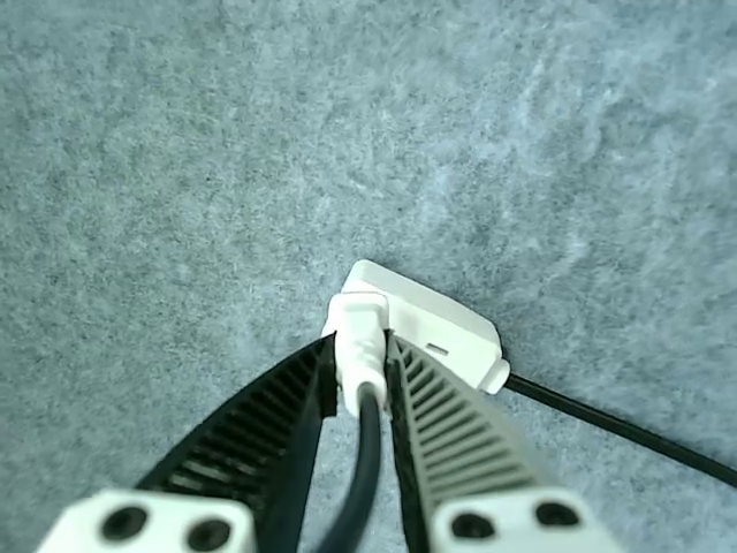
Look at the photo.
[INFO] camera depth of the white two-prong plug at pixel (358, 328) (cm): 12.7
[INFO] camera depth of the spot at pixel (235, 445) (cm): 9.1
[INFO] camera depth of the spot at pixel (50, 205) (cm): 17.4
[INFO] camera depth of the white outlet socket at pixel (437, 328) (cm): 14.5
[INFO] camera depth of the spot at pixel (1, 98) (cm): 16.3
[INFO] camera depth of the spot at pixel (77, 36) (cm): 15.2
